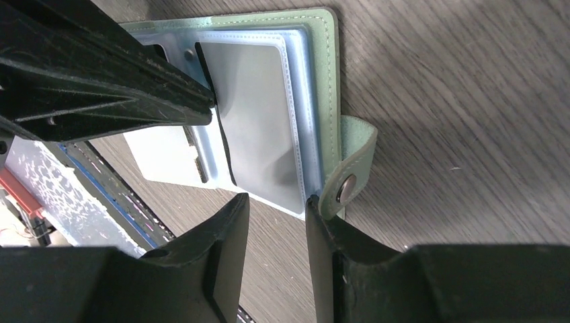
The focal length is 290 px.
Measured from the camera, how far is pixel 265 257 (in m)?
0.222

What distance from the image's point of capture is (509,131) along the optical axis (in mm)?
91

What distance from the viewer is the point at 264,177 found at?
0.157 metres

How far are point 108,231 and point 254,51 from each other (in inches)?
16.60

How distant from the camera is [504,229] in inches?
4.30

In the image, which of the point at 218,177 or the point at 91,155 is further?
the point at 91,155

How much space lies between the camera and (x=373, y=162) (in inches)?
4.89

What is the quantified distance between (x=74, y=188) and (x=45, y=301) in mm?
452

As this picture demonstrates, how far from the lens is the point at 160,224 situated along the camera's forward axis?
0.308 m

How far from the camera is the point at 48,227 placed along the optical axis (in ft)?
2.760

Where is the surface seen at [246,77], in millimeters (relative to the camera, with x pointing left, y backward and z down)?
(15, -126, -38)

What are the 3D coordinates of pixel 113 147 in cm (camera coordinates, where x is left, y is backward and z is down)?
(15.4, -26.5, -1.6)

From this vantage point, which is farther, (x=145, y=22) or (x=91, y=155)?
(x=91, y=155)

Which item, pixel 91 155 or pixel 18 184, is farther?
pixel 18 184

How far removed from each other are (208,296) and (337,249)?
3.4cm

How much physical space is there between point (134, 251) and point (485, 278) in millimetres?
458

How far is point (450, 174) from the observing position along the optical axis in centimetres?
10.9

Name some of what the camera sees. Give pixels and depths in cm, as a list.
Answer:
- pocket (255, 114): 13.5 cm
- white card (165, 158): 19.0 cm
